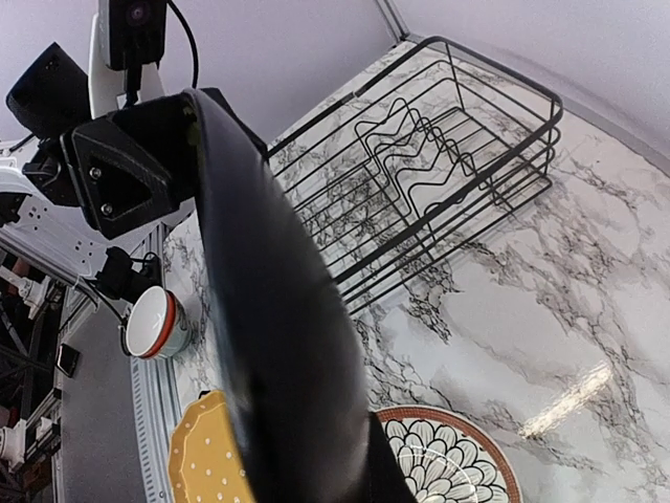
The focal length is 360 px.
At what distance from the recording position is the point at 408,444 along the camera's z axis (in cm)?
29.7

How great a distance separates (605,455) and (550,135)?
35.9 cm

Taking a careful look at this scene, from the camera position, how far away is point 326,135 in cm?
63.2

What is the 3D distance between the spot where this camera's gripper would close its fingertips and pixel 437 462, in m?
0.250

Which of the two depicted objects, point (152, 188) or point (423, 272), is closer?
point (152, 188)

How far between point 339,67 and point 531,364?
0.723 m

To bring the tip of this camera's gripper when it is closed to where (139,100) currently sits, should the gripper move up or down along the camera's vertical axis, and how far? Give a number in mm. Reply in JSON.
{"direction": "up", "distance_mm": 141}

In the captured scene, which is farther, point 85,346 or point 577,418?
point 85,346

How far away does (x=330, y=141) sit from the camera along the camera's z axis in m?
0.615

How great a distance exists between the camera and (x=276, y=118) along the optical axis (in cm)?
77.9

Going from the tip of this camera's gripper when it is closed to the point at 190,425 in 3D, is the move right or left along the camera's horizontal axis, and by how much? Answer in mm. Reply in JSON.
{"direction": "left", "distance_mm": 180}

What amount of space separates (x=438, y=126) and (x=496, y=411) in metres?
0.394

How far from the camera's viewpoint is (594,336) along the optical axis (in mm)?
261

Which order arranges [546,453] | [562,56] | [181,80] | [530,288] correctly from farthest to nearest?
[181,80], [562,56], [530,288], [546,453]

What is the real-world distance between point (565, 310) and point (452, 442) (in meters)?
0.162

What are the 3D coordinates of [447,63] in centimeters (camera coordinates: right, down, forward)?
(21.5, -32.9, 56.0)

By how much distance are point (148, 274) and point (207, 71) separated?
1.435 feet

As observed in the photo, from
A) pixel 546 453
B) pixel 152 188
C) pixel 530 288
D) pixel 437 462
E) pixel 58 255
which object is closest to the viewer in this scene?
pixel 152 188

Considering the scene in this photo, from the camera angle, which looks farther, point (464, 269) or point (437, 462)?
point (464, 269)

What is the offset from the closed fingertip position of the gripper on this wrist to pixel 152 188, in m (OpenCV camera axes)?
(-0.077, -0.077, 0.047)

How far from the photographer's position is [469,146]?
448 mm

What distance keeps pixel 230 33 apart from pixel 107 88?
1.860ft

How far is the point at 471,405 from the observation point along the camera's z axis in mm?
296

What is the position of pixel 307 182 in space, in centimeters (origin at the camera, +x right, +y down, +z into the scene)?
(-3.2, -10.9, 58.9)

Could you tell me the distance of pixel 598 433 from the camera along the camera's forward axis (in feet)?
0.717

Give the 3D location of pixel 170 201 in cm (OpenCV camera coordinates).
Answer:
(-6.5, -2.0, 14.1)

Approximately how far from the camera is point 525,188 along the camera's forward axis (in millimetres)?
374
